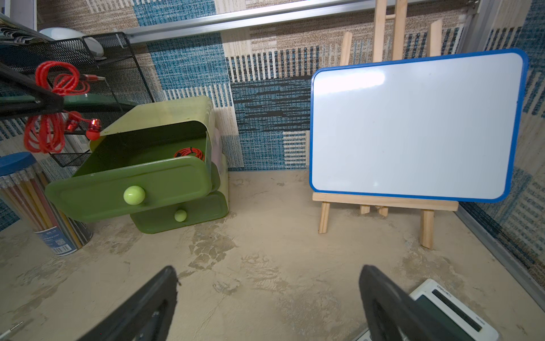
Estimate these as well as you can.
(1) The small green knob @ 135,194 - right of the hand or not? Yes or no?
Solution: No.
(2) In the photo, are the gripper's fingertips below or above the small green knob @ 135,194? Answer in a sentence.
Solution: The gripper's fingertips appear below the small green knob @ 135,194 in the photo.
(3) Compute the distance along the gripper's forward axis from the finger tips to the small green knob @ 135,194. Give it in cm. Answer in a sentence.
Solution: Ignoring sideways offset, the small green knob @ 135,194 is ahead of the fingertips along the gripper's axis by 15.3 centimetres.
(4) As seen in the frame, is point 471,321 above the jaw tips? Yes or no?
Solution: No.
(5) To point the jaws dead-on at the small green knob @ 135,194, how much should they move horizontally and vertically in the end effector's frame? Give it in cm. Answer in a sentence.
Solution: To line the gripper up with the small green knob @ 135,194 in its own frame, it should move 18.3 centimetres to the left and 5.7 centimetres down.
